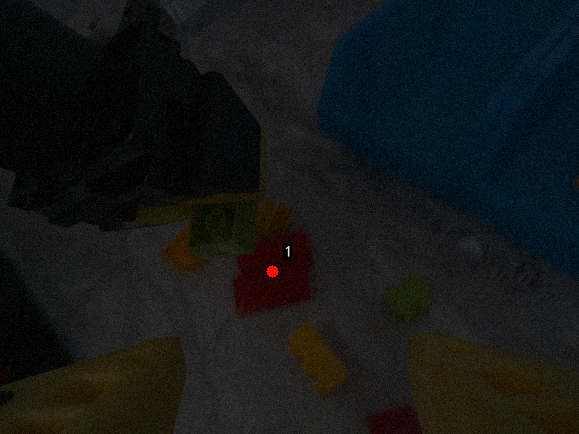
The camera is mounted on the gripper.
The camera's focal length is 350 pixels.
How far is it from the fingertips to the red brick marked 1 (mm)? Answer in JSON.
{"value_mm": 203}
